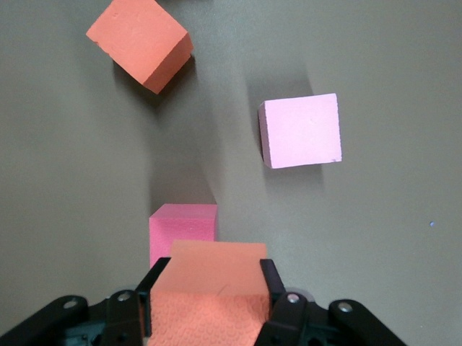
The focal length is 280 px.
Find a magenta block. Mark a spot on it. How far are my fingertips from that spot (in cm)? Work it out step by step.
Where the fingertips would meet: pixel (215, 281), depth ≈ 16.4 cm
Magenta block: pixel (299, 126), depth ≈ 24.2 cm
Ahead = object depth − fingertip depth = 24.2 − 16.4 = 7.8 cm
Right of the fingertips ≈ 6.7 cm
Down from the fingertips ≈ -10.5 cm
Total distance = √(ahead² + right² + down²) = √(7.8² + 6.7² + (-10.5)²) = 14.7 cm
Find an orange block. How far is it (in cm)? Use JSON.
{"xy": [143, 39], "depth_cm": 23.0}
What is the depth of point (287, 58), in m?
0.292
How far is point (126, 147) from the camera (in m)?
0.300
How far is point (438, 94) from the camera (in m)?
0.300
